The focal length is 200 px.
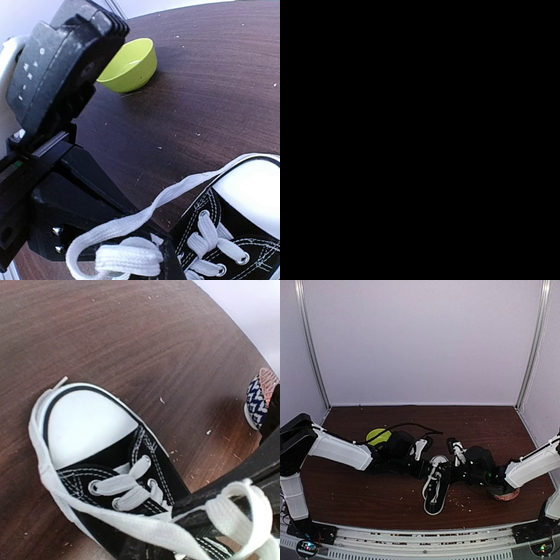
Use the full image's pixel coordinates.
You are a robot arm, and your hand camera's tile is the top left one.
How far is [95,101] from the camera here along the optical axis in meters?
0.387

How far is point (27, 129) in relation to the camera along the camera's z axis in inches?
2.70

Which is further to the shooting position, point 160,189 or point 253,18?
point 253,18

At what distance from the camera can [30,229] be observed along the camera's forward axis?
8.8 centimetres

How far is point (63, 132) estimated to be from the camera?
0.133 metres

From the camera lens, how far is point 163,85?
11.99 inches

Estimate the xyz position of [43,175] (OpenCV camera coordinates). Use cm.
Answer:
(-4.8, 1.7, 9.1)

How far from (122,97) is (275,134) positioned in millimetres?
248

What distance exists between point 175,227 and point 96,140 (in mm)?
205

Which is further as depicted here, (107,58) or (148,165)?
(148,165)

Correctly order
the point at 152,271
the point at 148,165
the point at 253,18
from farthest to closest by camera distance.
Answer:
1. the point at 253,18
2. the point at 148,165
3. the point at 152,271

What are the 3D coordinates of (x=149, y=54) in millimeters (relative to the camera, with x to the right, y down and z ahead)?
(14, -128, 286)

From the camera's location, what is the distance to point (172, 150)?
22.6 centimetres

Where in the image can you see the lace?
(157,203)

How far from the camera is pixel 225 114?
8.44 inches

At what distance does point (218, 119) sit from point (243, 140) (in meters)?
0.043

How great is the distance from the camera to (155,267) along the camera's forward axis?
6.9cm

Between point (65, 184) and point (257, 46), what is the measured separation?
308 mm
